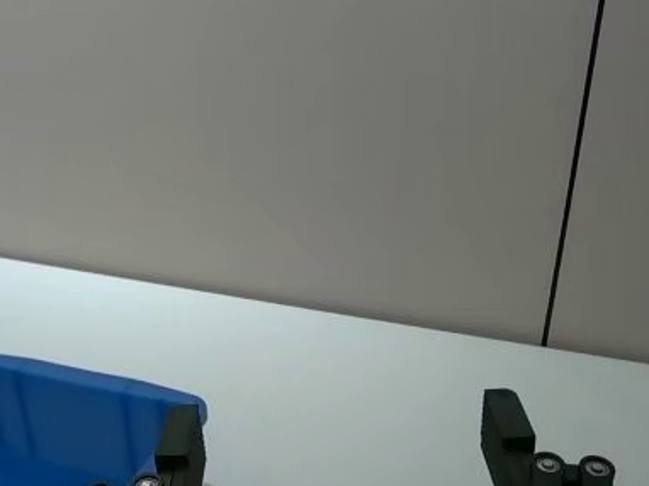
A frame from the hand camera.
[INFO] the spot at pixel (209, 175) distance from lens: 60.5 cm.
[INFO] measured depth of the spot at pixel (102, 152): 62.6 cm.
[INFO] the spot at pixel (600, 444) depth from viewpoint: 45.1 cm.
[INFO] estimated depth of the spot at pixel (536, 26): 48.6 cm.
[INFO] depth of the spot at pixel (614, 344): 55.4 cm.
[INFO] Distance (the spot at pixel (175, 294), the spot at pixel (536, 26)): 39.0 cm.
